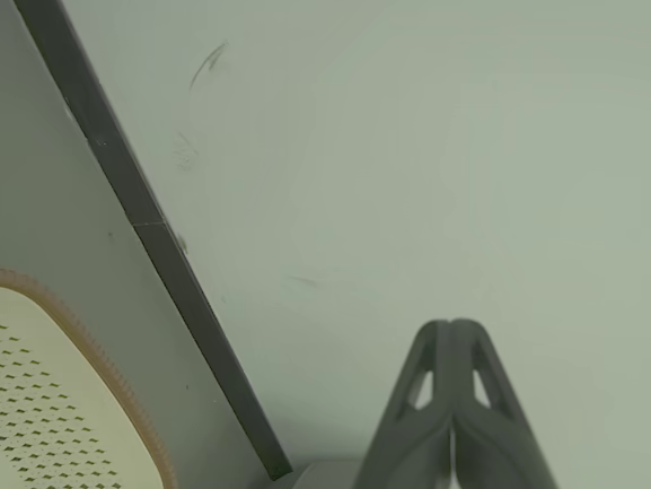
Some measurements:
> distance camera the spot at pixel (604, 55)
38.3 cm
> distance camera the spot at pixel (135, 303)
60.7 cm
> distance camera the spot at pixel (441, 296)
53.5 cm
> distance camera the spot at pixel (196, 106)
54.2 cm
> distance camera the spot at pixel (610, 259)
45.2 cm
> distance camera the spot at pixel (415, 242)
51.9 cm
